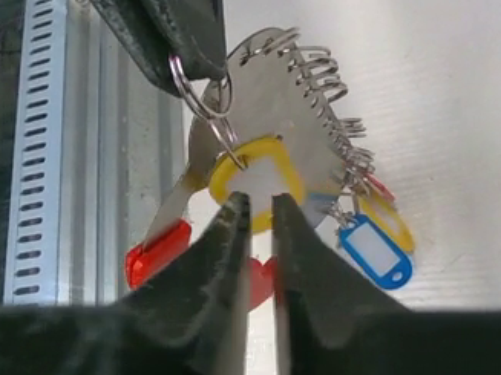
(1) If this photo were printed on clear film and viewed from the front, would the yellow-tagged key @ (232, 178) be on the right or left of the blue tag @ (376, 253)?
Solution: left
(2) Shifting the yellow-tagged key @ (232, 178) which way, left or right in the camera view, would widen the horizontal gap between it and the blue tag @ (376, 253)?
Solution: left
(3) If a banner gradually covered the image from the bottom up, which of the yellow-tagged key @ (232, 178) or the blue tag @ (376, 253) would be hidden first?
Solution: the blue tag
